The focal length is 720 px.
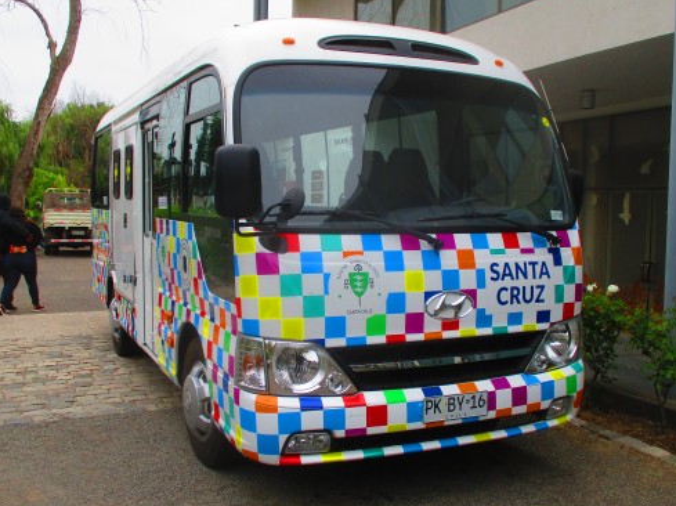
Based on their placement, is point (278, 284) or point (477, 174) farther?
point (477, 174)

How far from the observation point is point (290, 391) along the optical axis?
369cm

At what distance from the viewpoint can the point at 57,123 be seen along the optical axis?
4538cm

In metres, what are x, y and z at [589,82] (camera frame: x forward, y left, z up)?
(8.75, -3.05, 2.07)

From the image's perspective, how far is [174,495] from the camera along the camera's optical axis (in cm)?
429

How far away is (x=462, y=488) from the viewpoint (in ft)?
14.4

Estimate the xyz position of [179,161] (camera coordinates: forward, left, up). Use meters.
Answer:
(5.11, 1.13, 0.65)

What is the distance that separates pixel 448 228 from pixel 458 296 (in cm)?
38

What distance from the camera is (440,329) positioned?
155 inches

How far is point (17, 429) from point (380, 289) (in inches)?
136

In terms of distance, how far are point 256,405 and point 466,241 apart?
1481 mm

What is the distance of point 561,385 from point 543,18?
523cm

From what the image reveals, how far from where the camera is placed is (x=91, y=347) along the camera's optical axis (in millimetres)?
8781

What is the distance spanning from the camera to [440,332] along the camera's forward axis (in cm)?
395

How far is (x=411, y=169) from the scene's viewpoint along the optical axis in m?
4.18

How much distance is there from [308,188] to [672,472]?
304 cm

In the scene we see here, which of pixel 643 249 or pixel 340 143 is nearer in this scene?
pixel 340 143

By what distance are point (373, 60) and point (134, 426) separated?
11.1 feet

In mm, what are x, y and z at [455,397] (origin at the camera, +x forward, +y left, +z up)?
(3909, -637, -784)

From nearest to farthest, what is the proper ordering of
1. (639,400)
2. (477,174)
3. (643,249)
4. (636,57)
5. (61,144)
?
(477,174), (639,400), (636,57), (643,249), (61,144)

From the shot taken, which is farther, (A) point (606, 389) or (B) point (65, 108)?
(B) point (65, 108)

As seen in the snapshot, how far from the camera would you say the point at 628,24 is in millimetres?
6948

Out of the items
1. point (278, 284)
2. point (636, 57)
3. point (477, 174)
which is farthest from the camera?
point (636, 57)
